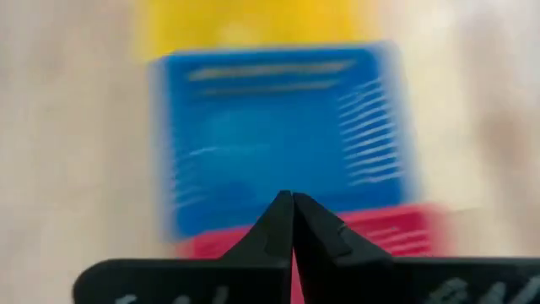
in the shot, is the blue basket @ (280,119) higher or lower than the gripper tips higher
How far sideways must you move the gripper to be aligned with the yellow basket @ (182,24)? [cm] 8.4 cm left
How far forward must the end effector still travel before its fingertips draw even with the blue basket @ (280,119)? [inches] ~4.9 in
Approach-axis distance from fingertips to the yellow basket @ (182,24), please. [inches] ~6.2 in
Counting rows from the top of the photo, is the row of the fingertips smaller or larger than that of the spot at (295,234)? smaller
